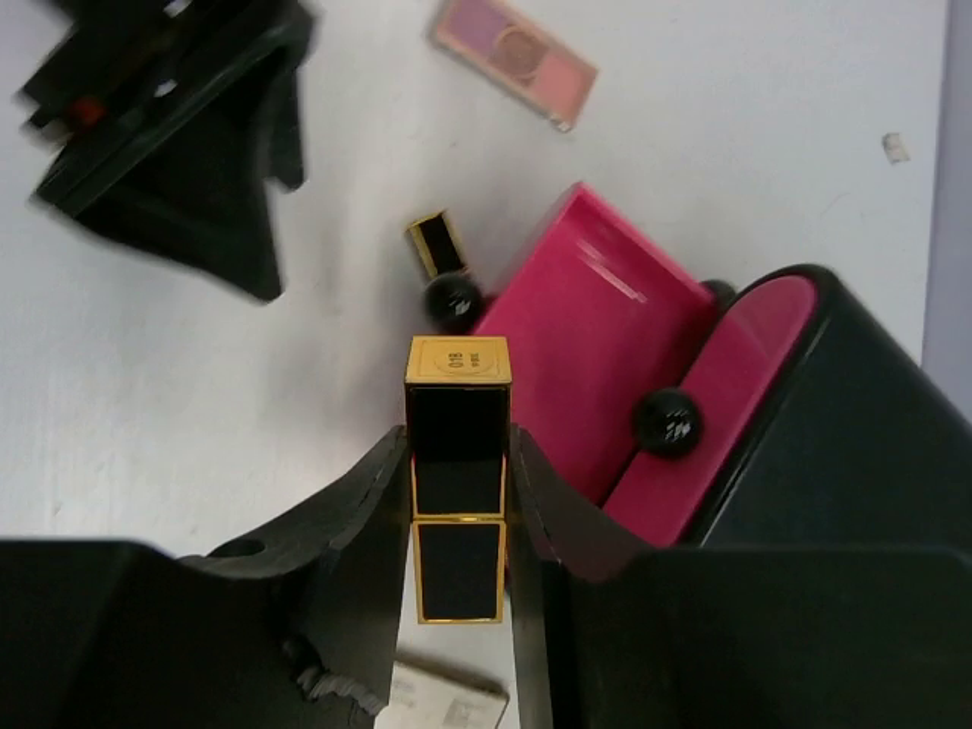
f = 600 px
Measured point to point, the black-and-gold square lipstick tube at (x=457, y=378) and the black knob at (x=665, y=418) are 129 millimeters apart.
